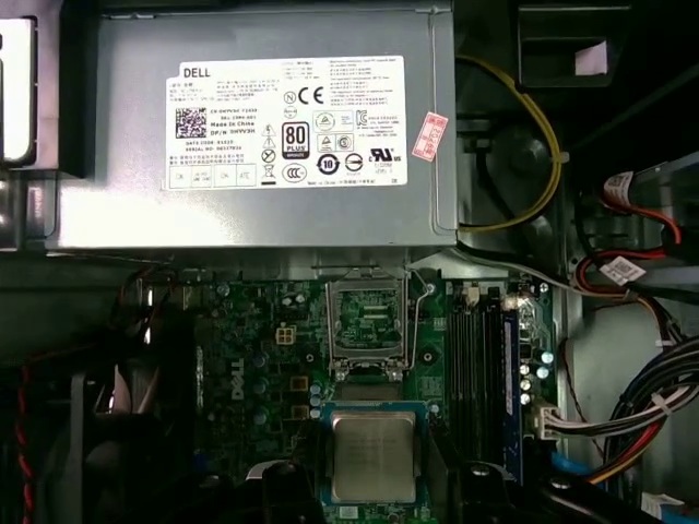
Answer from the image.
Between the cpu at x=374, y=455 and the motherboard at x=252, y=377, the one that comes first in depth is the cpu.
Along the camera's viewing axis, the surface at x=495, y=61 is 0.195 m out.
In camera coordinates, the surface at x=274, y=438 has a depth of 0.273 m.
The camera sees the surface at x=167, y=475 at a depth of 0.203 m.
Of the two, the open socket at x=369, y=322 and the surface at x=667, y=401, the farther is the open socket at x=369, y=322.
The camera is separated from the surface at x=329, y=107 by 0.138 m.
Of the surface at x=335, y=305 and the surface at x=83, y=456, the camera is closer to the surface at x=83, y=456.
